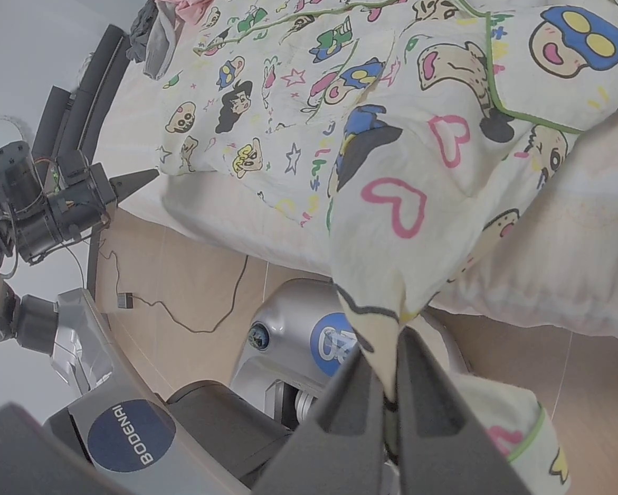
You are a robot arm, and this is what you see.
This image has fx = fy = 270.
Tell me the distance from the viewpoint to pixel x=134, y=259.
A. 61.2 inches
B. 29.7 inches
C. 125.9 inches
D. 14.5 inches
Answer:
A
Work out how much farther pixel x=238, y=320 lies from the camera than pixel x=182, y=115 does.
A. 11.2 inches
B. 23.1 inches
Answer:
B
Distance of pixel x=300, y=61 from camera < 4 inches?
A. No
B. Yes
Answer:
A
